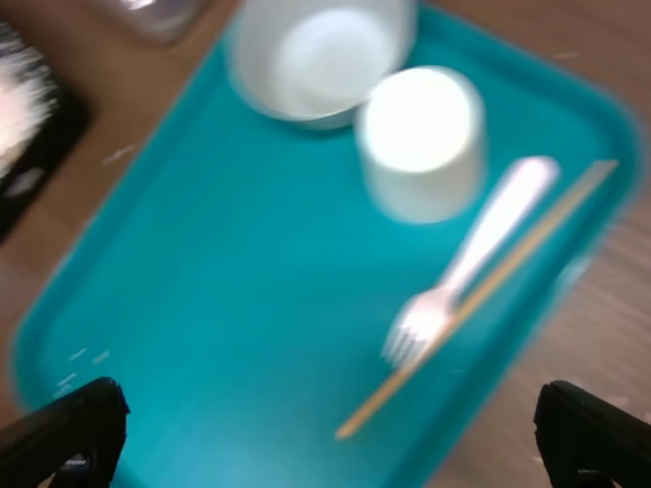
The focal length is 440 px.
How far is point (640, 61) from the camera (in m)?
0.276
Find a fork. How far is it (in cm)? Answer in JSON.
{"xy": [469, 258], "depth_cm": 27.5}
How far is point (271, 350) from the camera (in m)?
0.305
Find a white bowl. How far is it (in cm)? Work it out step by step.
Position in the image: (322, 61)
Opposite edges: (229, 64), (400, 64)
Size in pixels = 400 - 229 = 171 px
Physical size: about 11.5 cm
Distance from the camera = focal length * physical size / size in pixels = 440 * 11.5 / 171 = 29.6 cm
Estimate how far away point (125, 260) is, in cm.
34.7
